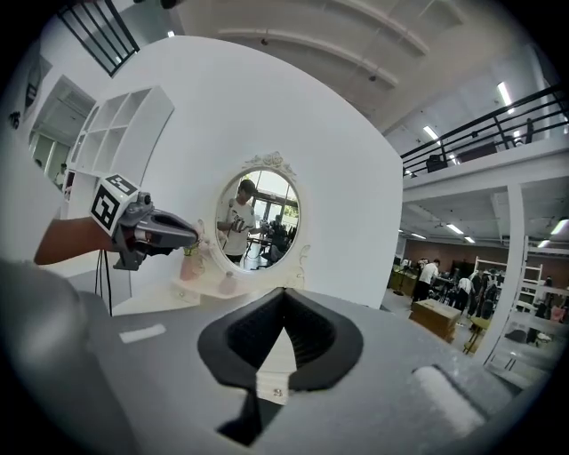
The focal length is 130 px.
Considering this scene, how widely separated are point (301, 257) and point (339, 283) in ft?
1.025

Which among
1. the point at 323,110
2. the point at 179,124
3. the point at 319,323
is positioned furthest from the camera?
the point at 323,110

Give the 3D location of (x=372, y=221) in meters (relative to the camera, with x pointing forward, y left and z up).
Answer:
(0.800, -0.591, 0.021)

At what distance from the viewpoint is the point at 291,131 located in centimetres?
69.5

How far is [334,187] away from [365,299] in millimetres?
824

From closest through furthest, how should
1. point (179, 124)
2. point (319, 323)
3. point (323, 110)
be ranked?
point (319, 323) < point (179, 124) < point (323, 110)

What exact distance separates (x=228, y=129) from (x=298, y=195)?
555mm

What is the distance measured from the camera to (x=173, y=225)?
0.228m

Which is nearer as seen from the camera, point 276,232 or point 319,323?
point 319,323

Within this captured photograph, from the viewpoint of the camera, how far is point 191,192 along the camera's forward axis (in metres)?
0.622

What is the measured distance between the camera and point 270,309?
0.084 m

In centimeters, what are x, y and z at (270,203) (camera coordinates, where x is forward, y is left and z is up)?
(71.8, 7.4, 11.9)

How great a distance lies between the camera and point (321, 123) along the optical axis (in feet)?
2.398

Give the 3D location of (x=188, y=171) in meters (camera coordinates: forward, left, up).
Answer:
(0.615, 0.528, 0.296)

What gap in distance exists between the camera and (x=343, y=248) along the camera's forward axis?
2.486 ft

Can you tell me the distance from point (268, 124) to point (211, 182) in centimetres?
46.8

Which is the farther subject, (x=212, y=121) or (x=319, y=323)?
(x=212, y=121)

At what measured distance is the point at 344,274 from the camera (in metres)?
0.766

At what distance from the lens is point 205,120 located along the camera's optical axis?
62.0 cm

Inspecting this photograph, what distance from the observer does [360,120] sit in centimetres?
79.8

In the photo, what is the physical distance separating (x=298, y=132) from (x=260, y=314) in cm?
87.5

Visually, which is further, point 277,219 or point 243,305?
point 277,219

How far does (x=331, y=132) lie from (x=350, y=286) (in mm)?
1009
